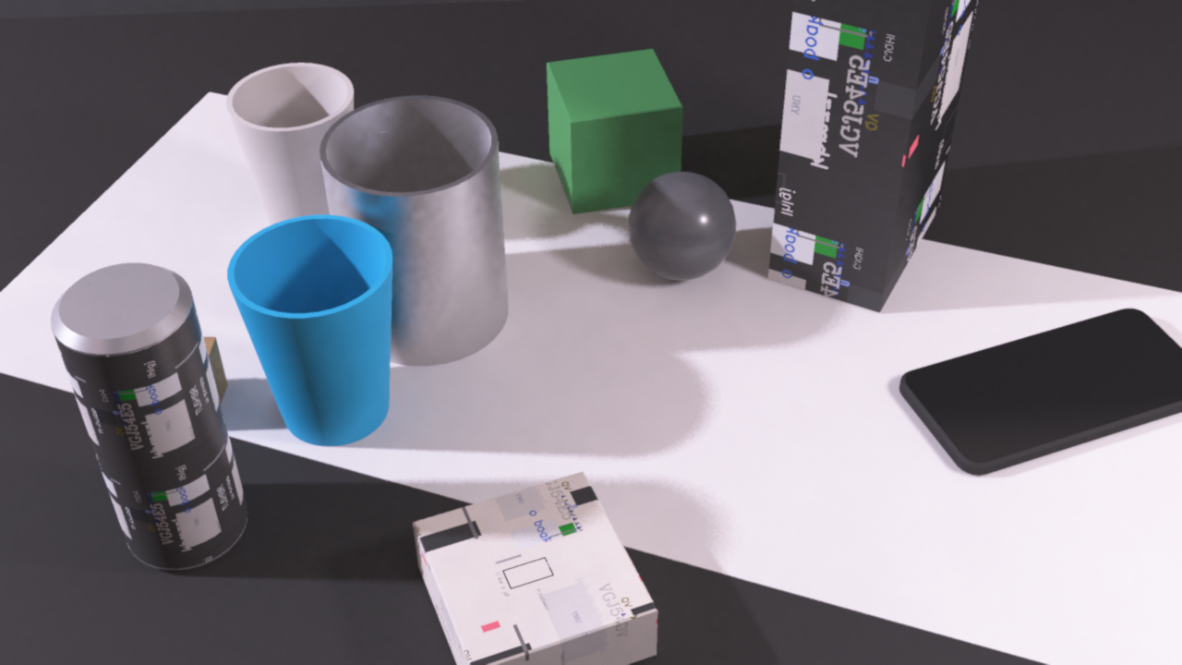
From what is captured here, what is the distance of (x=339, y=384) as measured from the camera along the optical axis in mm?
640

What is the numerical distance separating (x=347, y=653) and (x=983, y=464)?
294 mm

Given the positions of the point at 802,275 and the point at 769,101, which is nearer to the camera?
the point at 802,275

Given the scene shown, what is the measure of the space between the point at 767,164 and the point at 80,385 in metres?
0.43

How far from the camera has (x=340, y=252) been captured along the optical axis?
665 mm

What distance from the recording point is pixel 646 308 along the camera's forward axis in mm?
743

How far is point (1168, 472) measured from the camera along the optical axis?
2.145 ft

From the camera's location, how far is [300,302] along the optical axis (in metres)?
0.68

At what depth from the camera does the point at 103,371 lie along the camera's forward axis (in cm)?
53.5

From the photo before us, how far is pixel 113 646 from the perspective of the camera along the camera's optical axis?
589 mm

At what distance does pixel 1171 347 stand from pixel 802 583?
239mm

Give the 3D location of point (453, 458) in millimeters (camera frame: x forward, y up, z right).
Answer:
(665, -59, -64)

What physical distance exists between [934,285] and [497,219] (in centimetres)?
23.7

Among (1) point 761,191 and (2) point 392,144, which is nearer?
(2) point 392,144

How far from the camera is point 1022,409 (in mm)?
673

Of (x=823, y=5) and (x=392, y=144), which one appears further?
(x=392, y=144)

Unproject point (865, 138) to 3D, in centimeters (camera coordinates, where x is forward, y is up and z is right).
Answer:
(67.7, 9.2, 13.0)

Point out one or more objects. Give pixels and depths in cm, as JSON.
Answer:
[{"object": "phone", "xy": [1048, 391], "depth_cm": 68.3}]
